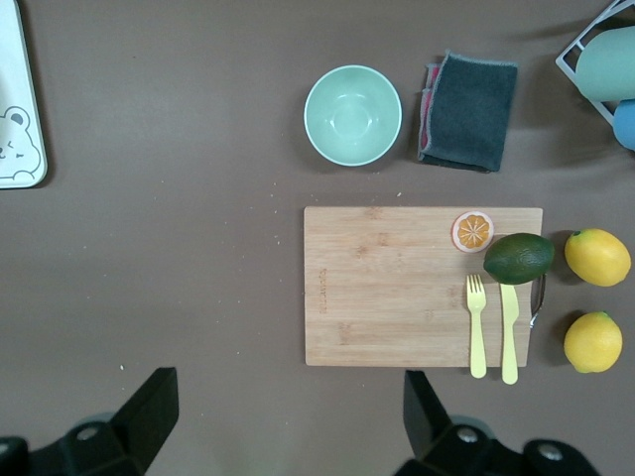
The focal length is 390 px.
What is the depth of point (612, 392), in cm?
58.0
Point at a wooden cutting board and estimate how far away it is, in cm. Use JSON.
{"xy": [396, 287], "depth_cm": 54.8}
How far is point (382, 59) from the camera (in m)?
0.51
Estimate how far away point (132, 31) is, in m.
0.51
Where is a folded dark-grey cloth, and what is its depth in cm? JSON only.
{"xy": [467, 110], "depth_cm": 49.8}
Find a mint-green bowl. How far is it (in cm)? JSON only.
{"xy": [351, 114], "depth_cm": 50.8}
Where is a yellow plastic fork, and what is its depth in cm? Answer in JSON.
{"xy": [478, 327], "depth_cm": 55.1}
